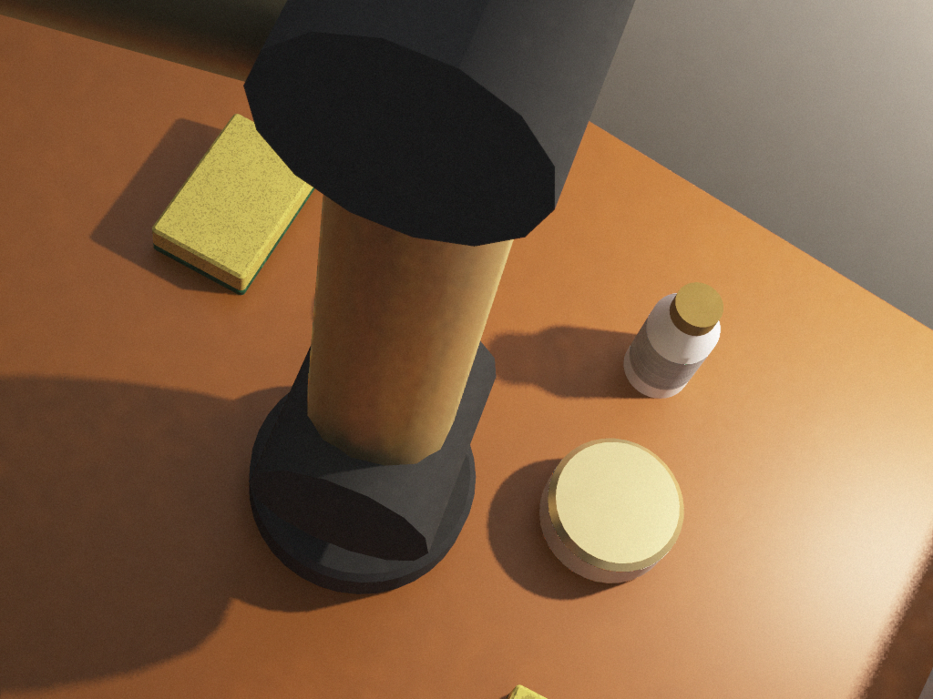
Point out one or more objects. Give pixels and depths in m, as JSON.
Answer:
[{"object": "bottle", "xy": [674, 340], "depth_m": 0.903}]

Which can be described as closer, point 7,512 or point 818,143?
point 7,512

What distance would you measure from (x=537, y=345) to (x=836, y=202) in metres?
0.478

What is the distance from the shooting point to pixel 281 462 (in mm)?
764

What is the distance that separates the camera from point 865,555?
947 millimetres

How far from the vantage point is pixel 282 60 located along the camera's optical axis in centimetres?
43.8

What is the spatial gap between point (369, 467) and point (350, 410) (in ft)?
0.194

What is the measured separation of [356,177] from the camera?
48.2cm

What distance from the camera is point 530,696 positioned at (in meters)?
0.850

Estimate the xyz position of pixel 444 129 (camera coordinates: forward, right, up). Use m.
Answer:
(0.441, -0.007, 0.065)

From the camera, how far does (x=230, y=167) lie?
0.959 metres

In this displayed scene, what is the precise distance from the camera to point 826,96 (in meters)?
1.232

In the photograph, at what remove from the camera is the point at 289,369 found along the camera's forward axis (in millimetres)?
938

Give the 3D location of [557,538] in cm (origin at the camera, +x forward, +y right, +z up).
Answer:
(89.2, 5.5, -11.4)

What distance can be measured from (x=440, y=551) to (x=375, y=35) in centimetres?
50.3

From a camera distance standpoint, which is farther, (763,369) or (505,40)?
(763,369)

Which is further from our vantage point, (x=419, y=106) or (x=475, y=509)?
(x=475, y=509)

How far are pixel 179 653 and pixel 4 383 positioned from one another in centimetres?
20.0
